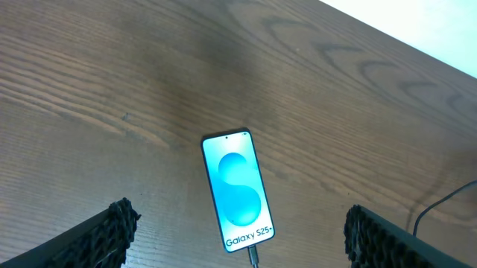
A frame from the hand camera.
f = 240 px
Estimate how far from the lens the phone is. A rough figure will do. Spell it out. thirty-four centimetres
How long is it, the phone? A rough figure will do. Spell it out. sixteen centimetres
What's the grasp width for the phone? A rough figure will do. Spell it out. seven centimetres
